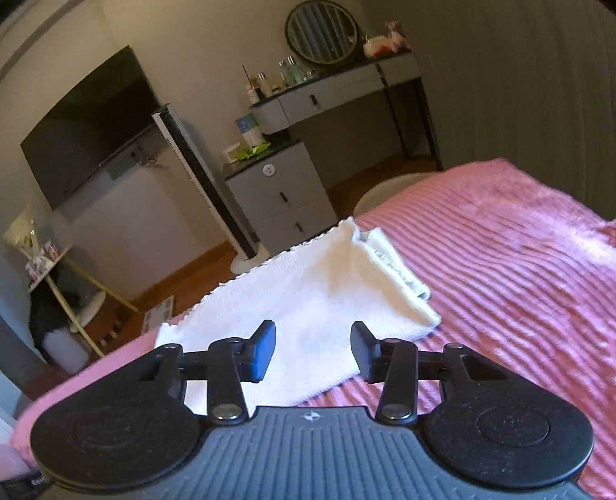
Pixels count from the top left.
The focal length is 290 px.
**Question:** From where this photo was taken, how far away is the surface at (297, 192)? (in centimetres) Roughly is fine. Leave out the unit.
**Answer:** 135

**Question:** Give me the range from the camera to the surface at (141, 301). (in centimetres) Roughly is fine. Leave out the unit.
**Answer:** 181

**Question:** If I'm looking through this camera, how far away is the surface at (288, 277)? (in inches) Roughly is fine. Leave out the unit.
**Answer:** 18

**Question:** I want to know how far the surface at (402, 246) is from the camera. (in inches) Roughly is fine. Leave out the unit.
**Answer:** 16

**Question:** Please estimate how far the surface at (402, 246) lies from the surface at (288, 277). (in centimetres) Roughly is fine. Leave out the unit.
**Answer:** 19

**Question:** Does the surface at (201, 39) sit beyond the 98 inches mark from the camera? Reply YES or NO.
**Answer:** NO

